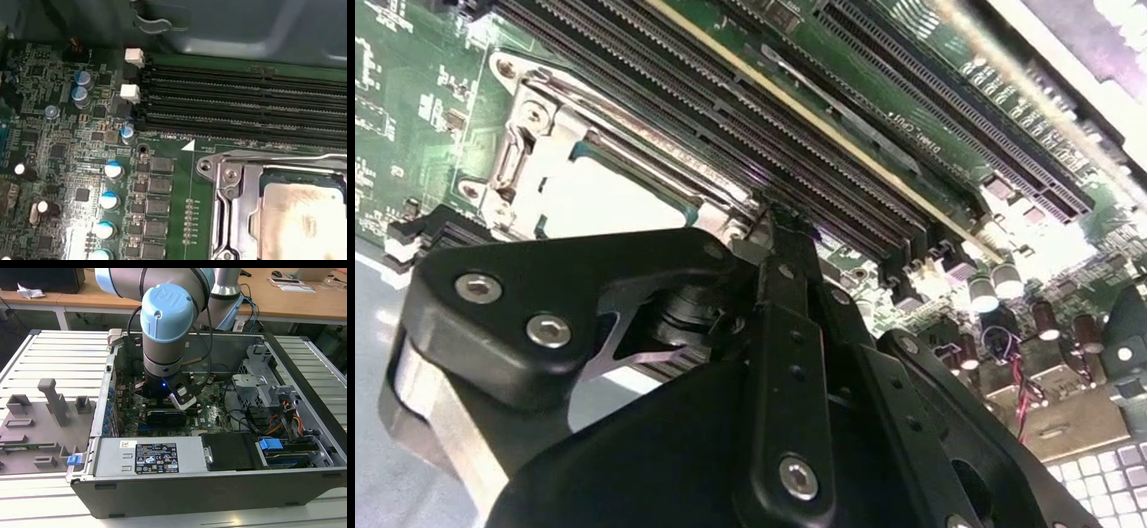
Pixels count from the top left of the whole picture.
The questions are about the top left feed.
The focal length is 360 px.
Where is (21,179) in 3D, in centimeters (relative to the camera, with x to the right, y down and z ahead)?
(-7.5, 2.5, 17.9)

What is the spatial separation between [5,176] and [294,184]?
0.14m

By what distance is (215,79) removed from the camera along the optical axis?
0.19m

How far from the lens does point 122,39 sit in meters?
0.20

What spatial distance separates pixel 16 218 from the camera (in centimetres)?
17.2

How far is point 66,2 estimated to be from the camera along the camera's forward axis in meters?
0.17

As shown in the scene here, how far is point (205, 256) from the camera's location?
166 millimetres

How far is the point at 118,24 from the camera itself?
187 mm

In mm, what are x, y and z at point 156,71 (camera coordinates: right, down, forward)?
(-9, -30, 192)

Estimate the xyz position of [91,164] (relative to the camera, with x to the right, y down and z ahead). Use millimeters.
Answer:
(-41, 17, 181)

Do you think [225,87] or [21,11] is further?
[225,87]

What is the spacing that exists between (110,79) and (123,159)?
0.05m

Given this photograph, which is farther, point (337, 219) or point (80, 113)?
point (80, 113)

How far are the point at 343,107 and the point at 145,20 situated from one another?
0.366 feet

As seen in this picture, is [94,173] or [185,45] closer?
[94,173]

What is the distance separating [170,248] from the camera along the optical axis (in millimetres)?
168

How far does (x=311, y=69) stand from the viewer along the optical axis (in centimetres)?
19.7

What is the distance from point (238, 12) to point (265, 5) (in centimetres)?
1.3

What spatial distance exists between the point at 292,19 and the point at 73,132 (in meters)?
0.12

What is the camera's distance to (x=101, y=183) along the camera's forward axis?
7.01 inches

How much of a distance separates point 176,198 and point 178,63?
73 millimetres
